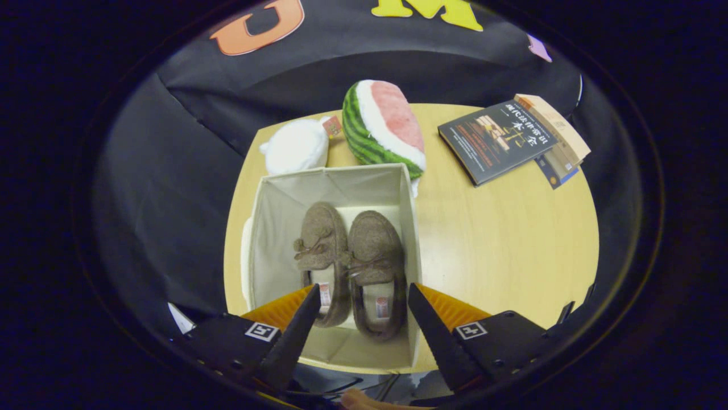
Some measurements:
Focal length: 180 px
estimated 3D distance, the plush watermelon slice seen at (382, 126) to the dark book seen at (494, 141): 24.8cm
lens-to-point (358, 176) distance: 22.3cm
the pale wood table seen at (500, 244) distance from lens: 28.2cm
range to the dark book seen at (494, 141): 29.8cm
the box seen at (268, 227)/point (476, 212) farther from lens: point (476, 212)
